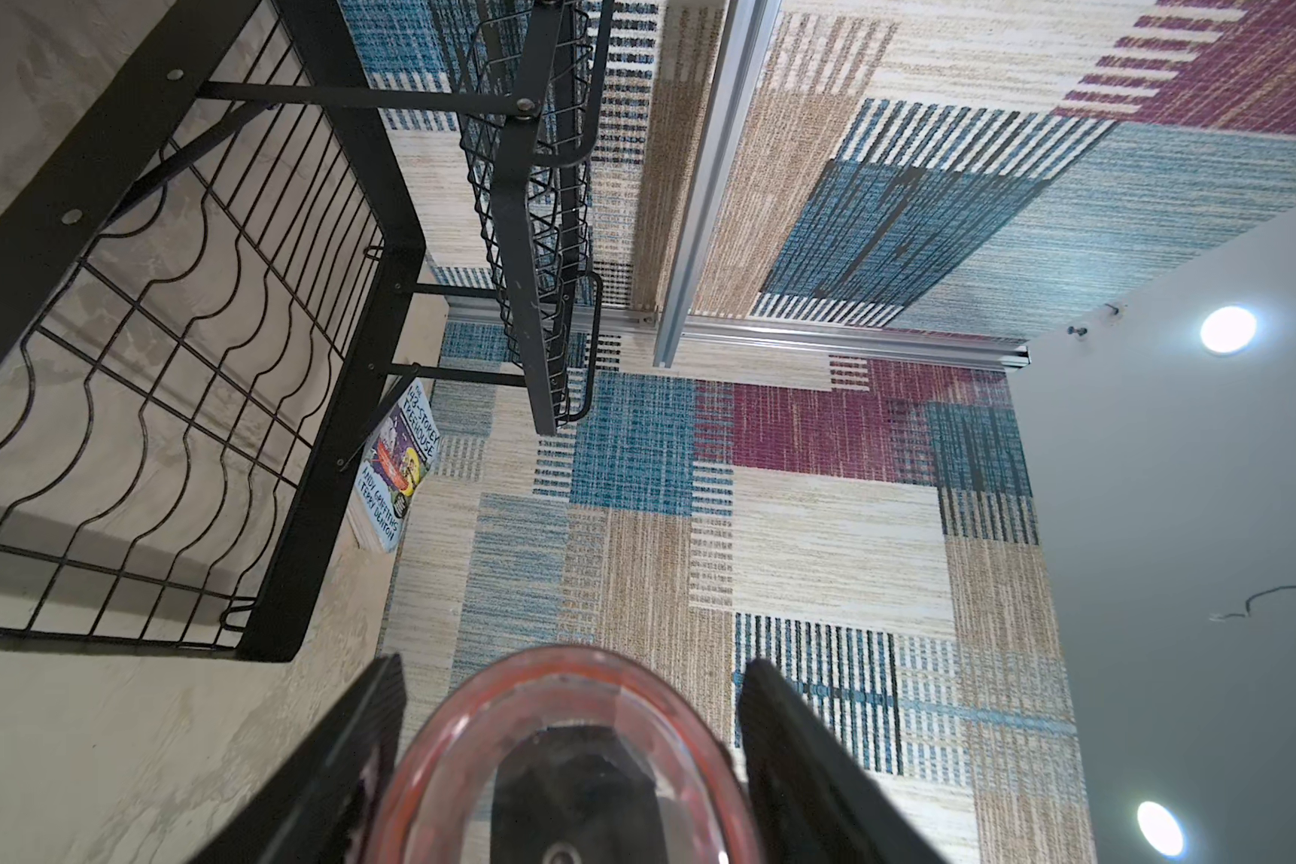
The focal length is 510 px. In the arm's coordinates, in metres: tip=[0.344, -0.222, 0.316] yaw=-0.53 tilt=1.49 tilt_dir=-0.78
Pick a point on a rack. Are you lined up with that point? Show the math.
Rack: pixel (139, 372)
Going straight down, the gripper lands at: (575, 685)
Offset right in the picture ~ 0.185 m (measured parallel to the ground, though from here the point appears left of the landing spot)
Offset up in the picture ~ -0.090 m (measured parallel to the ground, though from here the point appears above the landing spot)
Picture right, in the arm's axes = (cos(yaw), sin(yaw)) = (cos(-0.53), sin(-0.53)) = (0.863, -0.506)
Picture up, in the arm's axes = (-sin(yaw), cos(yaw)) = (0.506, 0.863)
Move = offset right * picture right + offset up * picture up = 0.185 * (0.863, -0.506) + (-0.090) * (0.506, 0.863) = (0.114, -0.171) m
Target = tip + move = (0.344, -0.222) + (0.114, -0.171) = (0.458, -0.393) m
Distance to move = sqrt(0.114**2 + (-0.171)**2) = 0.206 m
Lined up (within 0.02 m)? 0.206 >= 0.02, so no
